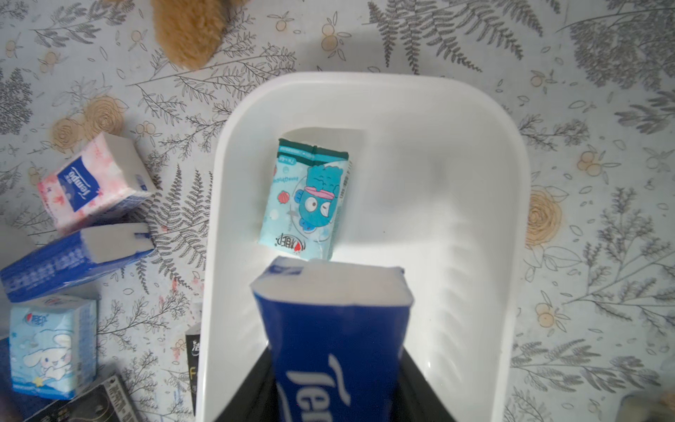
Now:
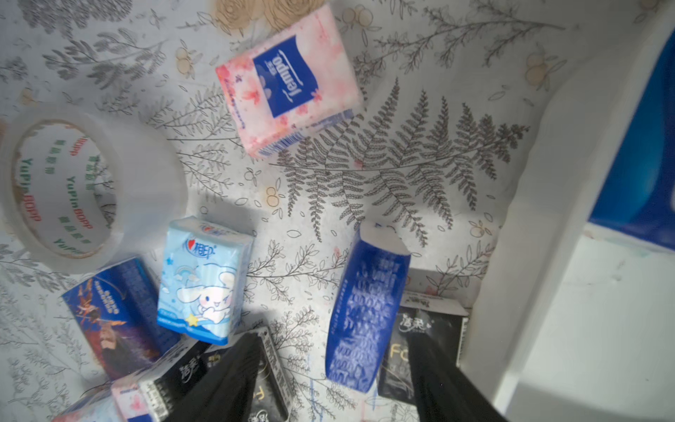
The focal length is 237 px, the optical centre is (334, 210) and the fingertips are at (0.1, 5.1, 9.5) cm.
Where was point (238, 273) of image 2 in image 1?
[78, 333]
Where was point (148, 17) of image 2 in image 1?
[7, 149]
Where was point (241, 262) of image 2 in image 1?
[79, 324]
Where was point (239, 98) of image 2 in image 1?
[51, 203]
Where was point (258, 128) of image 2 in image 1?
[65, 221]
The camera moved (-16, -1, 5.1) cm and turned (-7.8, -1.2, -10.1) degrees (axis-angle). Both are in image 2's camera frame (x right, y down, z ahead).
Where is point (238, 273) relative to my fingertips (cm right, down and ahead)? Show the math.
Same point in image 1: (78, 333)
Lens distortion: small
Without the rotation = (78, 333) rotated by (7.8, 1.2, 10.1) degrees = (86, 250)
Parallax in x = 86 - 238 = -152 px
Pixels from centre = 86 - 334 = -248 px
Depth = (focal length * move right - pixels from centre * move ahead) / parallax = (237 * (-16) - (-248) * 5.1) / (-152) = (-3792 - (-1264.8)) / (-152) = -2527.2 / (-152) = 16.6 cm
Right of the camera: about -6.7 cm
Down from the camera: about 4.1 cm
From the fingertips = (right, down, depth) - fingertips = (-6.7, 4.1, 16.6) - (0.1, 5.1, 9.5) = (-6.8, -1.0, 7.1) cm
Would the fingertips close on that exact spot? no
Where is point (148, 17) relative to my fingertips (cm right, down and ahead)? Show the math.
Same point in image 1: (7, 149)
Lens distortion: small
Without the rotation = (7, 149) rotated by (7.8, 1.2, 10.1) degrees = (20, 56)
Parallax in x = 20 - 148 = -128 px
Pixels from centre = 20 - 334 = -314 px
Depth = (focal length * move right - pixels from centre * move ahead) / parallax = (237 * (-16) - (-314) * 5.1) / (-128) = (-3792 - (-1601.4)) / (-128) = -2190.6 / (-128) = 17.1 cm
Right of the camera: about -13.5 cm
Down from the camera: about -13.1 cm
From the fingertips = (right, down, depth) - fingertips = (-13.5, -13.1, 17.1) - (0.1, 5.1, 9.5) = (-13.6, -18.2, 7.6) cm
Would the fingertips close on that exact spot? no
